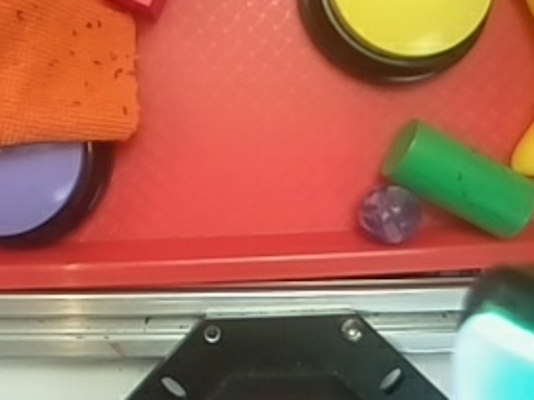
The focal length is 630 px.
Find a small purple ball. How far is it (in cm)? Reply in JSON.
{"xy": [387, 213], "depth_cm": 27.3}
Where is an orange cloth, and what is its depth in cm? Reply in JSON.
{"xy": [8, 50], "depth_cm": 23.9}
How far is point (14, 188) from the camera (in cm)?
26.8
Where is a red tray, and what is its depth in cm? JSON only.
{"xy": [257, 247], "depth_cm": 28.4}
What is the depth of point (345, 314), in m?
0.275
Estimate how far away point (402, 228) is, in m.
0.274
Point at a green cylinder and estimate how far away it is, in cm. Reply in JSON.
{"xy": [462, 178], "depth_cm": 26.7}
